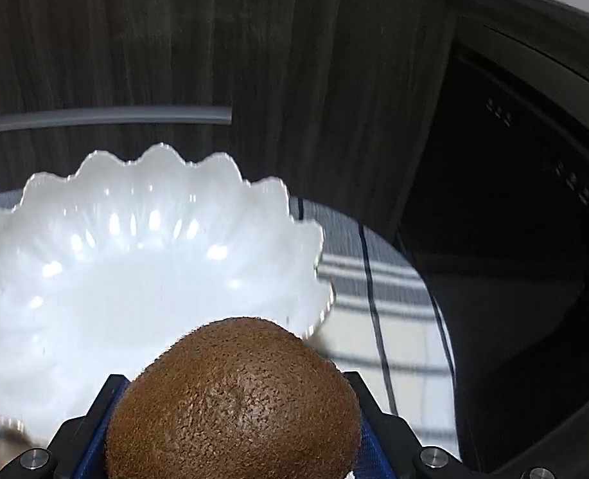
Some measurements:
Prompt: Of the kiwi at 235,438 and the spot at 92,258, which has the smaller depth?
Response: The kiwi at 235,438.

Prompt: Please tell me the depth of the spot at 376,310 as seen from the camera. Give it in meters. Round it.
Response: About 0.32 meters.

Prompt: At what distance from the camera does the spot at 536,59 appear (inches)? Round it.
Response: About 16 inches.

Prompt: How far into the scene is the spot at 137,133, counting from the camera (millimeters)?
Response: About 735 millimeters.

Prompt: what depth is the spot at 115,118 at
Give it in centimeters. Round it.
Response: About 71 centimeters.

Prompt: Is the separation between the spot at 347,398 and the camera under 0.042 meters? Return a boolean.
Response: False

